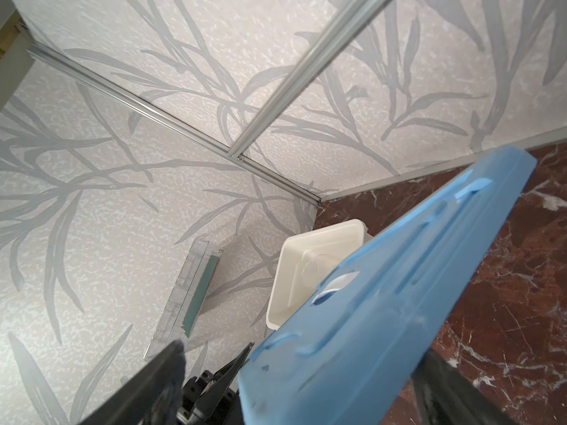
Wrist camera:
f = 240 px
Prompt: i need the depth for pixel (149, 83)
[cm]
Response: That's 67.2 centimetres.

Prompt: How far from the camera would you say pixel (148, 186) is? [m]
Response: Roughly 0.765 metres.

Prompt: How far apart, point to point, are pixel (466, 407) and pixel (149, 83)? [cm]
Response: I'd say 82.8 centimetres.

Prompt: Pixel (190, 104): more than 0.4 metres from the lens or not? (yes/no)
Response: Yes

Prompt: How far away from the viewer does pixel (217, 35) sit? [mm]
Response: Looks like 469 millimetres.

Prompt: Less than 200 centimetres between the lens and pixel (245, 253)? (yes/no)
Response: Yes

